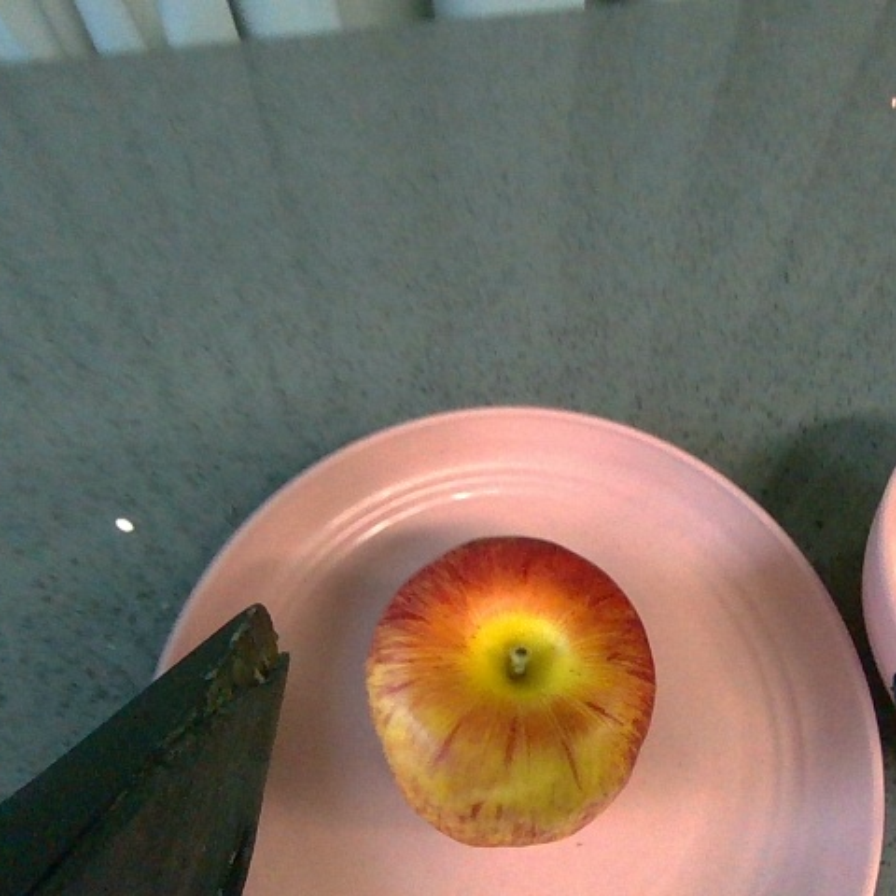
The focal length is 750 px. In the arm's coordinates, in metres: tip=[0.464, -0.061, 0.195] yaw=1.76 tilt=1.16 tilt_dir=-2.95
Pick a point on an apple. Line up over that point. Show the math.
Apple: pixel (512, 667)
Where the gripper would land: (542, 751)
Offset right in the picture ~ -0.007 m
Offset up in the picture ~ 0.019 m
Picture right, in the arm's axes = (cos(yaw), sin(yaw)) = (cos(1.76), sin(1.76)) = (-0.188, 0.982)
Picture up, in the arm's axes = (-sin(yaw), cos(yaw)) = (-0.982, -0.188)
Move = offset right * picture right + offset up * picture up = -0.007 * (-0.188, 0.982) + 0.019 * (-0.982, -0.188) = (-0.017, -0.010) m
Target = tip + move = (0.464, -0.061) + (-0.017, -0.010) = (0.447, -0.071) m
Distance to move = sqrt((-0.017)**2 + (-0.010)**2) = 0.01972 m
Lined up already (within 0.02 m)? 0.01972 < 0.02, so yes
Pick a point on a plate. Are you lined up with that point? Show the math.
Plate: pixel (753, 798)
Where the gripper would land: (542, 751)
Offset right in the picture ~ 0.063 m
Offset up in the picture ~ 0.005 m, ignoring height (the point only appears below the landing spot because of the viewpoint)
Picture right, in the arm's axes = (cos(yaw), sin(yaw)) = (cos(1.76), sin(1.76)) = (-0.188, 0.982)
Picture up, in the arm's axes = (-sin(yaw), cos(yaw)) = (-0.982, -0.188)
Move = offset right * picture right + offset up * picture up = 0.063 * (-0.188, 0.982) + 0.005 * (-0.982, -0.188) = (-0.017, 0.061) m
Target = tip + move = (0.464, -0.061) + (-0.017, 0.061) = (0.447, 0.000) m
Distance to move = sqrt((-0.017)**2 + 0.061**2) = 0.063 m
Lined up (within 0.02 m)? 0.063 >= 0.02, so no
